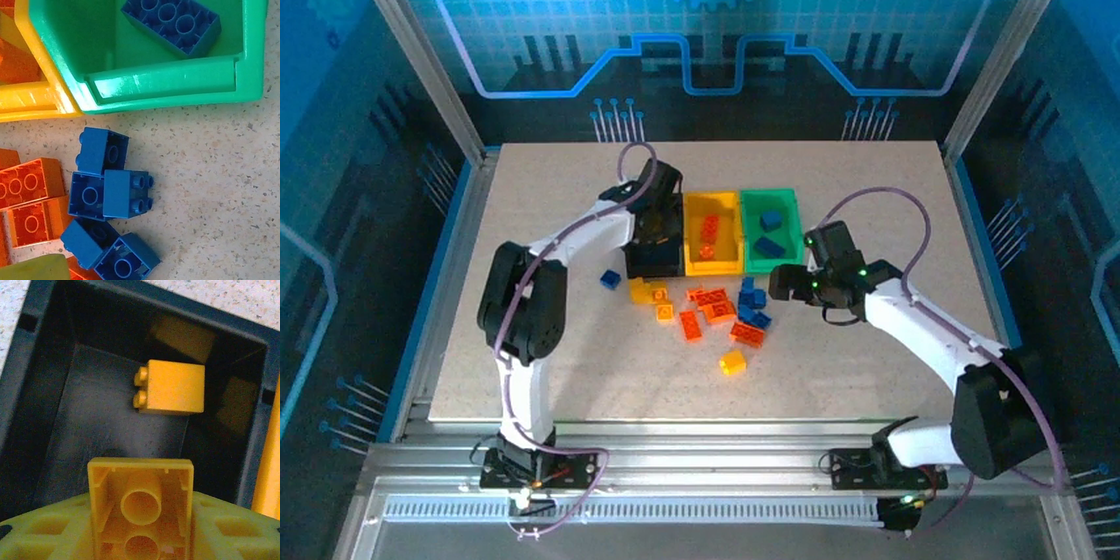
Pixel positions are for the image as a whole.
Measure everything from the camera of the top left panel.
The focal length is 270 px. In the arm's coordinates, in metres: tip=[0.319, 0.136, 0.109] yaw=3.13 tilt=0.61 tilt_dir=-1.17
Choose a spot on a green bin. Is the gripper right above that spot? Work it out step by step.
Green bin: pixel (162, 82)
Spot straight below the gripper: (219, 228)
Error right in the image ≈ -0.026 m
Error up in the image ≈ 0.091 m
Image right, in the arm's axes = (cos(yaw), sin(yaw)) = (cos(3.13), sin(3.13)) = (-1.000, 0.012)
Image up, in the arm's axes = (-sin(yaw), cos(yaw)) = (-0.012, -1.000)
Move = error right × image right + error up × image up = -0.026 × (-1.000, 0.012) + 0.091 × (-0.012, -1.000) = (0.025, -0.091) m
Target = tip + move = (0.319, 0.136) + (0.025, -0.091) = (0.344, 0.045) m
Length of the move = √(0.025² + (-0.091)²) = 0.094 m
Lined up (within 0.02 m)? 0.094 ≥ 0.02, so no
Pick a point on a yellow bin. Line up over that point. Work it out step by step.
Yellow bin: pixel (5, 107)
Spot straight below the gripper: (219, 228)
Error right in the image ≈ -0.151 m
Error up in the image ≈ 0.089 m
Image right, in the arm's axes = (cos(yaw), sin(yaw)) = (cos(3.13), sin(3.13)) = (-1.000, 0.012)
Image up, in the arm's axes = (-sin(yaw), cos(yaw)) = (-0.012, -1.000)
Move = error right × image right + error up × image up = -0.151 × (-1.000, 0.012) + 0.089 × (-0.012, -1.000) = (0.150, -0.091) m
Target = tip + move = (0.319, 0.136) + (0.150, -0.091) = (0.469, 0.045) m
Length of the move = √(0.150² + (-0.091)²) = 0.175 m
Lined up before moving (within 0.02 m)? 0.175 ≥ 0.02, so no
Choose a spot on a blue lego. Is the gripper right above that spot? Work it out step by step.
Blue lego: pixel (171, 23)
Spot straight below the gripper: (219, 228)
Error right in the image ≈ -0.025 m
Error up in the image ≈ 0.138 m
Image right, in the arm's axes = (cos(yaw), sin(yaw)) = (cos(3.13), sin(3.13)) = (-1.000, 0.012)
Image up, in the arm's axes = (-sin(yaw), cos(yaw)) = (-0.012, -1.000)
Move = error right × image right + error up × image up = -0.025 × (-1.000, 0.012) + 0.138 × (-0.012, -1.000) = (0.023, -0.138) m
Target = tip + move = (0.319, 0.136) + (0.023, -0.138) = (0.342, -0.002) m
Length of the move = √(0.023² + (-0.138)²) = 0.140 m
Lined up (within 0.02 m)? 0.140 ≥ 0.02, so no
